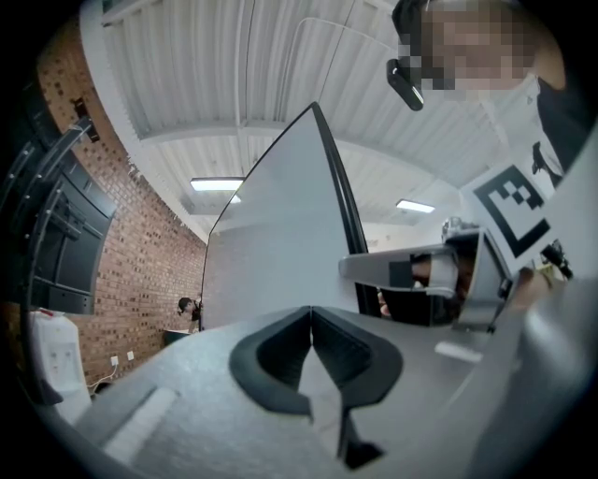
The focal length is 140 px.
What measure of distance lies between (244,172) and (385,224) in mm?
3068

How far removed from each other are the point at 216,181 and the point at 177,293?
1754 millimetres

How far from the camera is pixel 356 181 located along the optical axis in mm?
1986

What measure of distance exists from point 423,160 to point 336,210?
96.24 inches

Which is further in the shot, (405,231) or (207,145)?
(405,231)

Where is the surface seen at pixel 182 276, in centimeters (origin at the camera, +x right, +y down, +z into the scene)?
(-190.5, 61.8, 183.9)

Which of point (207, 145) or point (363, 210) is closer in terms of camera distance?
point (207, 145)

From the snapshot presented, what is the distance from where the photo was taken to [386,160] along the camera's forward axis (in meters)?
1.41

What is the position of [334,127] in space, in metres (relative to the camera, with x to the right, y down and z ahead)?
(0.353, -1.155, 1.234)

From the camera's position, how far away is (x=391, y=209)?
8.961 feet

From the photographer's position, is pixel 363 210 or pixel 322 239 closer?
pixel 322 239

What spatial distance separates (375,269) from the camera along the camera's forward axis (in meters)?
0.10

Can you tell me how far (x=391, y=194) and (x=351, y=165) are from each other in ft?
3.70

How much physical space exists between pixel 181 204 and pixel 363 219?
357.5 centimetres

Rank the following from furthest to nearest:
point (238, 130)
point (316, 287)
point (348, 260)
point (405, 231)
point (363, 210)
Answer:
point (405, 231) > point (363, 210) > point (238, 130) > point (316, 287) > point (348, 260)

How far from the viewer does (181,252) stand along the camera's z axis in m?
1.86

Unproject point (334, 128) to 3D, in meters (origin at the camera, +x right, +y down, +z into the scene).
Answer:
(0.354, -1.148, 1.241)

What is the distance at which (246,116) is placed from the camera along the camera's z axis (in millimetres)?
1053

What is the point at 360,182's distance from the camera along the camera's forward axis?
203.2cm

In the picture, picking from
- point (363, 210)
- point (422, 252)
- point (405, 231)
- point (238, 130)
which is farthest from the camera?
point (405, 231)

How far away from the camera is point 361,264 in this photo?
0.385ft

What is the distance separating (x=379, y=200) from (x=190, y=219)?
349.5 centimetres

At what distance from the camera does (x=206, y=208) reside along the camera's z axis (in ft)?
7.38
